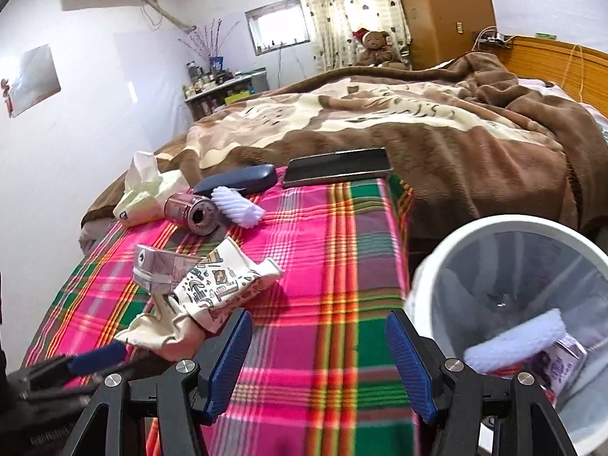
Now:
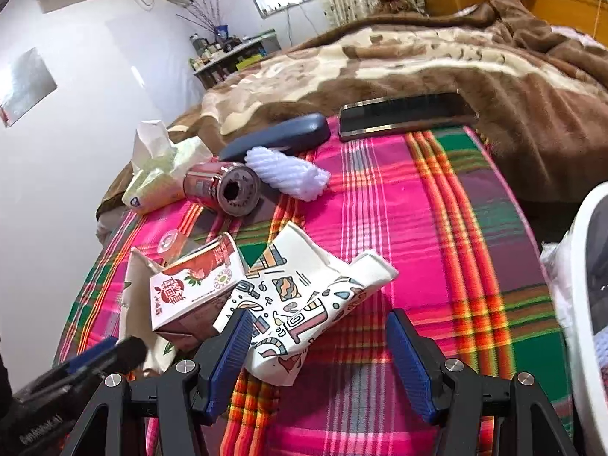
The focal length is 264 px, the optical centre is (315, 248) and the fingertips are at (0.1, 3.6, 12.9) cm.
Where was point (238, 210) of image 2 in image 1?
[201, 230]
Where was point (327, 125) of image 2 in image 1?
[275, 174]
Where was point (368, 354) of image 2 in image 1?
[263, 321]
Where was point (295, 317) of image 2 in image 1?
[218, 291]
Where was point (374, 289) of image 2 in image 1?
[269, 279]
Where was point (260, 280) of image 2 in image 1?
[205, 270]
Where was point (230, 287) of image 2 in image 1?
[187, 272]
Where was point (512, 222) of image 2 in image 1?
[384, 246]
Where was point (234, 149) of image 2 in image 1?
[205, 185]
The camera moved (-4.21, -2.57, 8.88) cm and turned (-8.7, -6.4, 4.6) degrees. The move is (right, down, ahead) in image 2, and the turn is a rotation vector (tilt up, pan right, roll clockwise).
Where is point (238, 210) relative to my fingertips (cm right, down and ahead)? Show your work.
In image 1: (201, 230)
Lens distortion: too large to triangulate
Depth by eye ≈ 23.3 cm
Right of the camera ≈ -7.1 cm
Down from the camera ≈ -3.5 cm
From the fingertips = (right, down, depth) − fingertips = (-7.1, -3.5, 23.3) − (0.1, 3.6, 12.9) = (-7.2, -7.1, 10.4) cm
Between the fingers? no
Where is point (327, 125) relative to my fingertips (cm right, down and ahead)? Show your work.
In image 1: (275, 174)
Lens distortion: too large to triangulate
Depth by eye ≈ 27.1 cm
Right of the camera ≈ 1.3 cm
Down from the camera ≈ -13.6 cm
From the fingertips = (right, down, depth) − fingertips = (1.3, -13.6, 27.1) − (0.1, 3.6, 12.9) = (1.2, -17.2, 14.2) cm
Between the fingers? no
